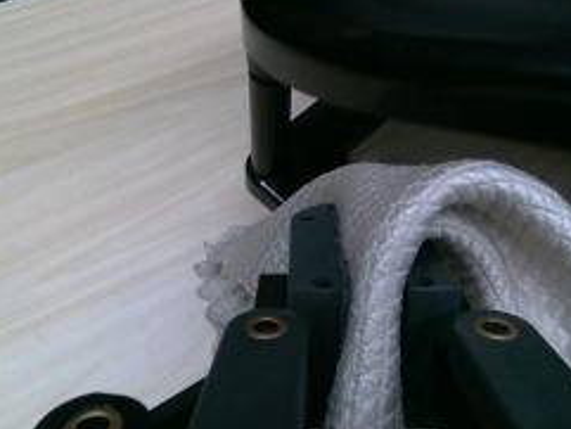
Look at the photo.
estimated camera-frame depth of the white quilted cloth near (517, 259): 3.8in
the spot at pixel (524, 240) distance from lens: 3.7in
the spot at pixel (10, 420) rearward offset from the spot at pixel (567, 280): 4.3in
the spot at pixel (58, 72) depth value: 11.1in
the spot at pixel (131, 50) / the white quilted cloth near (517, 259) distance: 10.0in
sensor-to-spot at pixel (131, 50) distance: 11.4in
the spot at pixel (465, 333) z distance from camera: 2.8in
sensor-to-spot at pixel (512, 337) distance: 2.7in
